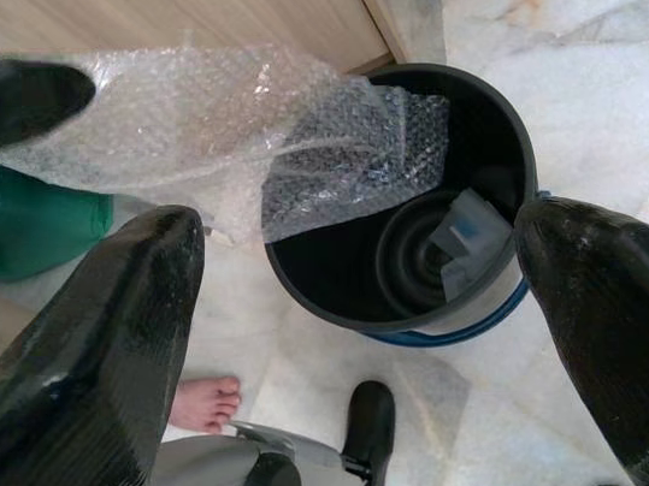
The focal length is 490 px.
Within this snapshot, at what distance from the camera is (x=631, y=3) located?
28.13 inches

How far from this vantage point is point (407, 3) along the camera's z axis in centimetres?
89.8

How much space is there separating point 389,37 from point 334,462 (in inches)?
23.48

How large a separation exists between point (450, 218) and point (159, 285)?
2.231 ft

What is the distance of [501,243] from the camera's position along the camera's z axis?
26.47 inches

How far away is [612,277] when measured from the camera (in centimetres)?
7.0

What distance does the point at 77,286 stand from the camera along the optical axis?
67 mm

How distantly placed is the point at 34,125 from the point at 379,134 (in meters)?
0.326

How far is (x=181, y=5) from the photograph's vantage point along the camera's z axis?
62.6cm

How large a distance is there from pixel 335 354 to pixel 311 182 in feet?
1.292

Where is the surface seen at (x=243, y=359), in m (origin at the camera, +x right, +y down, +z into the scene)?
(-0.138, 0.201, 0.846)

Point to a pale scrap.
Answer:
[461, 241]

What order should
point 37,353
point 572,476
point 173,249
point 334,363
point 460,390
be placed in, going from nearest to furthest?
point 37,353 < point 173,249 < point 572,476 < point 460,390 < point 334,363

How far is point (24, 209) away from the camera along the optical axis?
3.068 ft

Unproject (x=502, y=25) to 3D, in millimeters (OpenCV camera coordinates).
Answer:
(293, -357, 797)

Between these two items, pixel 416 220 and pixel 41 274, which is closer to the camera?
pixel 416 220

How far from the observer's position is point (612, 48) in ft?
2.324

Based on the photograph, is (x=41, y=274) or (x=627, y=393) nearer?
(x=627, y=393)
